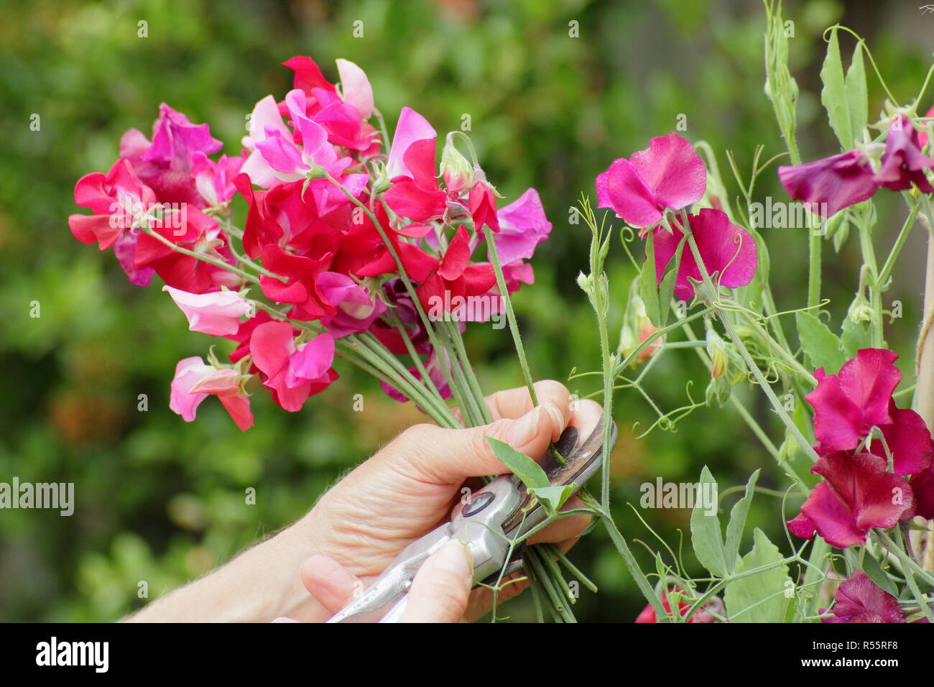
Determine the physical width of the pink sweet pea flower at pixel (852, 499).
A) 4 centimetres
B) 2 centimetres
A) 4 centimetres

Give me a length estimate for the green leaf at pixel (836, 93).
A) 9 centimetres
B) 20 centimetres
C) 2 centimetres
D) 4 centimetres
D) 4 centimetres

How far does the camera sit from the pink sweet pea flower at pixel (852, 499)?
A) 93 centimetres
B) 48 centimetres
B) 48 centimetres

